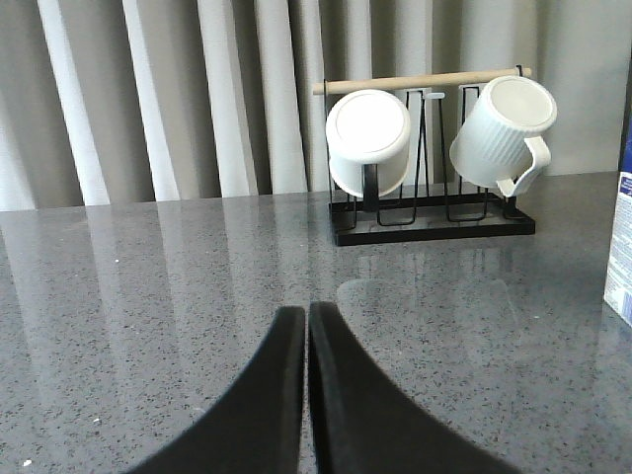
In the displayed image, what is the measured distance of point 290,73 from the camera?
71.4 centimetres

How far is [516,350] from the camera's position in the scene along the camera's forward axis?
1.114 feet

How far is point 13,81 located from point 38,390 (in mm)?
584

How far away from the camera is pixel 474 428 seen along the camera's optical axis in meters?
0.274

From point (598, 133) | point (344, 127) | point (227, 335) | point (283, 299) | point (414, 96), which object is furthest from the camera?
point (598, 133)

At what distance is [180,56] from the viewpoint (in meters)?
0.727

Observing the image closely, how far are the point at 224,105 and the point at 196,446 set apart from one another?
2.317 ft

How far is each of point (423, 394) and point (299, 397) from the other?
0.243 m

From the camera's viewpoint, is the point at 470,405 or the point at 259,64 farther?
the point at 259,64

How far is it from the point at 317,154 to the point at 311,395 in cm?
66.7

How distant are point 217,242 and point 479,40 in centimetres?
48.1

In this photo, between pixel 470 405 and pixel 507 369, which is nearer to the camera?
pixel 470 405

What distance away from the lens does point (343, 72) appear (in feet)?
2.389

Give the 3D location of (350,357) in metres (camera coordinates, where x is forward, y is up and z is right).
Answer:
(0.086, -0.025, 0.006)

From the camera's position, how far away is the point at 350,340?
93 millimetres

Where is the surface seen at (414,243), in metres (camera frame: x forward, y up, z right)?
(0.533, -0.031, 0.107)

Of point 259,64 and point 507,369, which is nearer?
point 507,369

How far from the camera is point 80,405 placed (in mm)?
314

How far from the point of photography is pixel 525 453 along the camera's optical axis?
25.5 cm

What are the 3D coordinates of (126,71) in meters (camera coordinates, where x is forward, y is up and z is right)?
(0.757, 0.223, -0.295)

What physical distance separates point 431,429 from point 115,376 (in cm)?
32.7

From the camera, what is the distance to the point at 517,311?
387 millimetres

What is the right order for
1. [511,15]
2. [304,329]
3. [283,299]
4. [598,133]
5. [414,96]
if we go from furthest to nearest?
[598,133] > [511,15] > [414,96] > [283,299] > [304,329]
